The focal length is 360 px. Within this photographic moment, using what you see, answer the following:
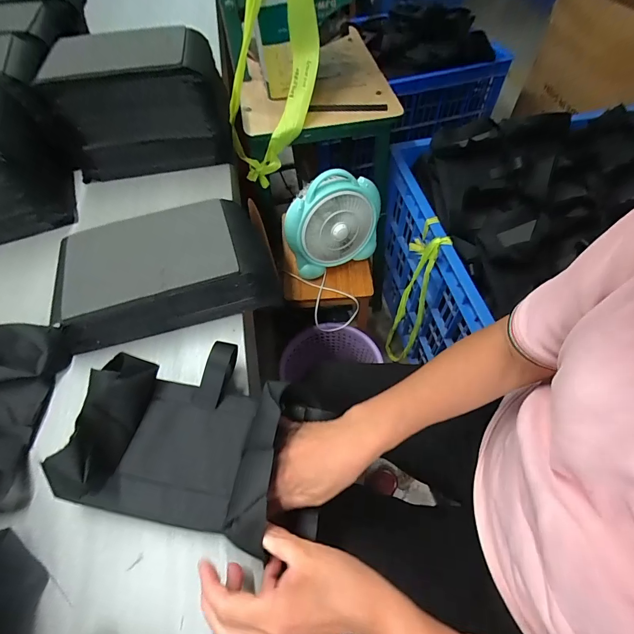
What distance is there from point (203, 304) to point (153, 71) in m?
0.371

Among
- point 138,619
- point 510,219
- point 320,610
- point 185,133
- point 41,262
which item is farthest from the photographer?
point 510,219

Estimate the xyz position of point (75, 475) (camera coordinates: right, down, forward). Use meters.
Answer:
(-0.214, 0.140, 0.322)

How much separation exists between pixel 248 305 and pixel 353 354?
60.5cm

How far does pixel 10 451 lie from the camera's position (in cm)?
40.3

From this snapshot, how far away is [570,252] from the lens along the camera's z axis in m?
0.688

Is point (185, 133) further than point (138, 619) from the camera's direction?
Yes

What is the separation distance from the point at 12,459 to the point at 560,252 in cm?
89.6

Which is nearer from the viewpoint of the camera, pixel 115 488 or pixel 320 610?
pixel 320 610

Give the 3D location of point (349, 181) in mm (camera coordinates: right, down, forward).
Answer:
(72, -295, 793)

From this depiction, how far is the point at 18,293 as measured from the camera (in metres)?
0.525

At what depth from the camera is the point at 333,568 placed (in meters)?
0.300

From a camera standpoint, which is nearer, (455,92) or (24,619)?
(24,619)

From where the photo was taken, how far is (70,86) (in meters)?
0.560

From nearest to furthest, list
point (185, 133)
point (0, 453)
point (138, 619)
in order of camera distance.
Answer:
point (138, 619)
point (0, 453)
point (185, 133)

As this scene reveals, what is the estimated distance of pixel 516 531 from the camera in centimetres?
35.7

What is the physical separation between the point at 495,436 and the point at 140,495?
0.405 metres

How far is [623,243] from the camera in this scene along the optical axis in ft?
0.863

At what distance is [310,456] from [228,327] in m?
0.229

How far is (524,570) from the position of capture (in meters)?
0.346

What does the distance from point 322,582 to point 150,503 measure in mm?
185

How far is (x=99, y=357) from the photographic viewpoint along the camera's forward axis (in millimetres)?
484

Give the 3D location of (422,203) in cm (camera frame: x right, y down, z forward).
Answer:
(24.5, -26.3, 84.2)
